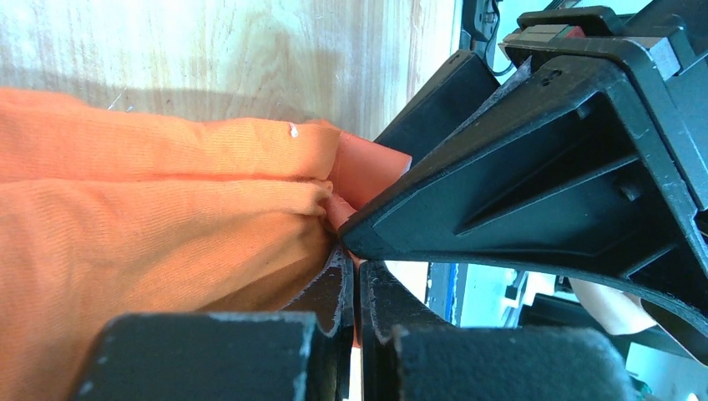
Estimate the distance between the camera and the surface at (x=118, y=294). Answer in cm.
7.6 centimetres

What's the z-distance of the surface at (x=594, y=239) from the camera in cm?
11.1 centimetres

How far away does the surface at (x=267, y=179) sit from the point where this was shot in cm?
10.9 centimetres

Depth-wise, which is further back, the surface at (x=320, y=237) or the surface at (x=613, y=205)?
the surface at (x=320, y=237)

